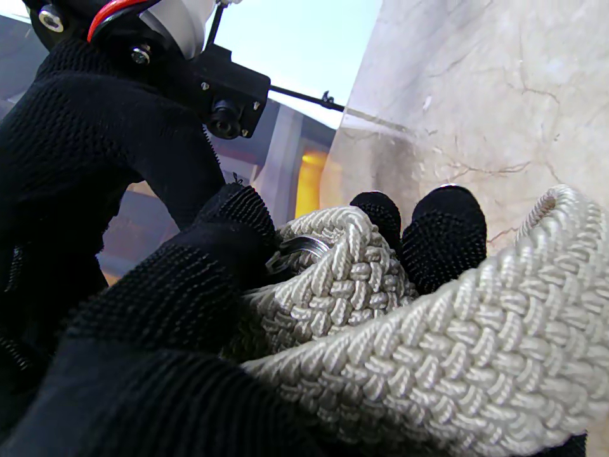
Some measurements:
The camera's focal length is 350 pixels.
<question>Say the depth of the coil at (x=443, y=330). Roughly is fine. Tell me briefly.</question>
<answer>The coil at (x=443, y=330) is at a depth of 6 cm.</answer>
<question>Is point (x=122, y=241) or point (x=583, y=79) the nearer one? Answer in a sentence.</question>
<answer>When point (x=122, y=241) and point (x=583, y=79) are compared by distance to the camera, the closer is point (x=583, y=79).</answer>
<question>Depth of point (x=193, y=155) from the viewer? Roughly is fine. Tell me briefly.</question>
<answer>The image puts point (x=193, y=155) at a depth of 13 cm.</answer>
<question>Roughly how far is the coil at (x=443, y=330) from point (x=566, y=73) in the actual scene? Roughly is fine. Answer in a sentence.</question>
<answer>The real-world distance between the coil at (x=443, y=330) and point (x=566, y=73) is approximately 22 cm.</answer>
